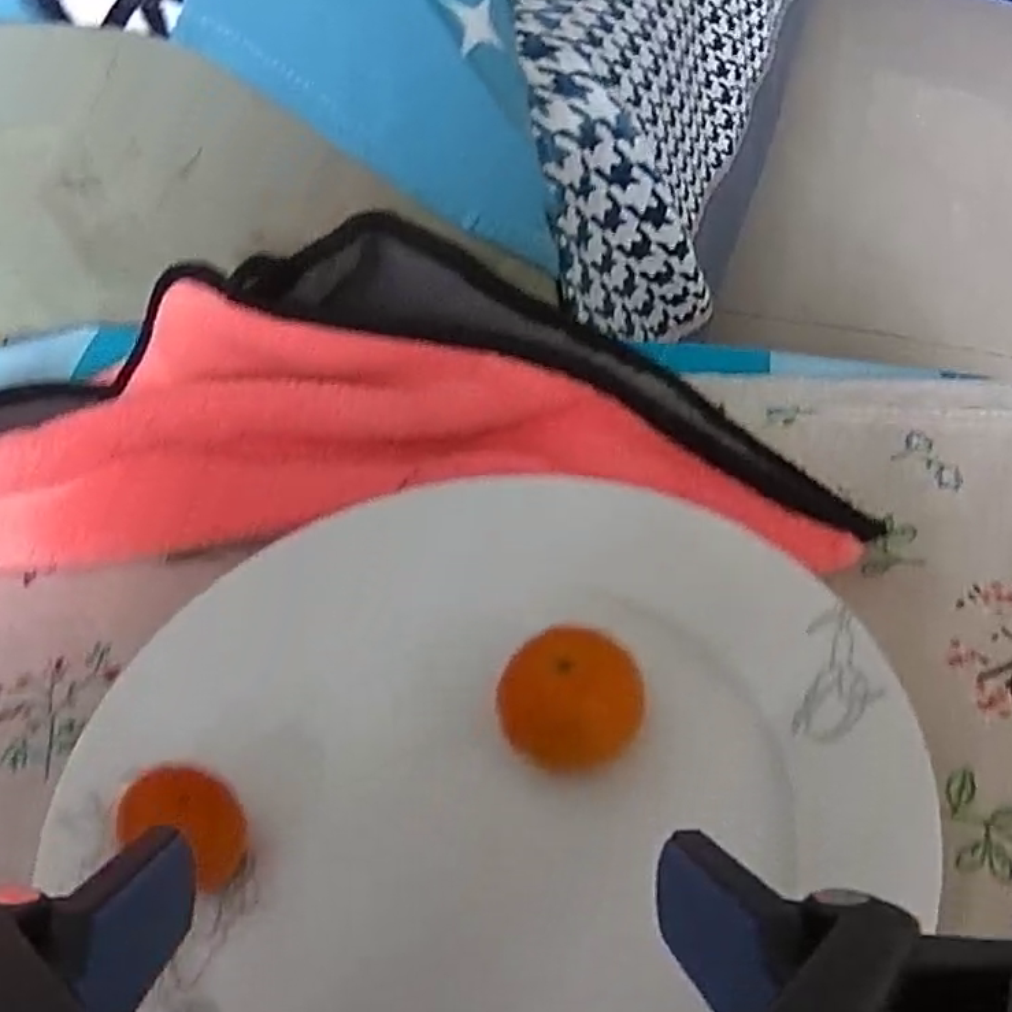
true width of the orange at 568,697 - 3.3cm
measured depth of the white plate - 21.4cm
the pink towel z distance from camera - 30.4cm
